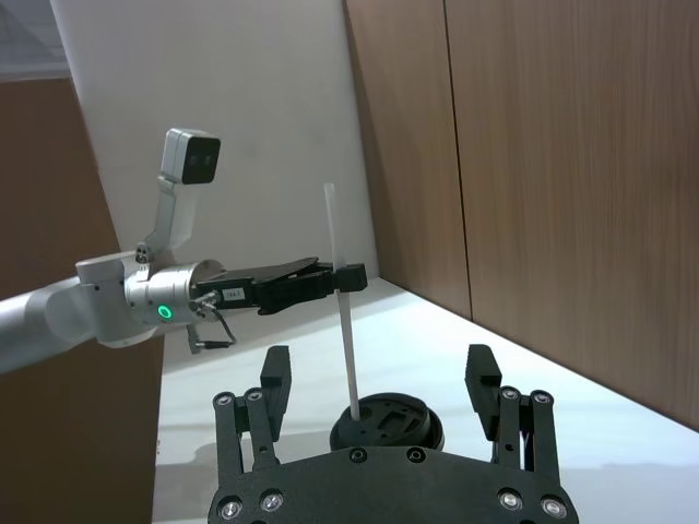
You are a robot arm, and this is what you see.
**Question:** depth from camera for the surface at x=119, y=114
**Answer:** about 0.802 metres

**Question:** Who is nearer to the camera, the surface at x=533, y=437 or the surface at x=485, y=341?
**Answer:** the surface at x=533, y=437

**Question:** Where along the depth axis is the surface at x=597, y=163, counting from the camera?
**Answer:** about 0.448 metres

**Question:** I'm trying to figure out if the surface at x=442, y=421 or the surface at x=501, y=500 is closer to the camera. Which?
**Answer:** the surface at x=501, y=500

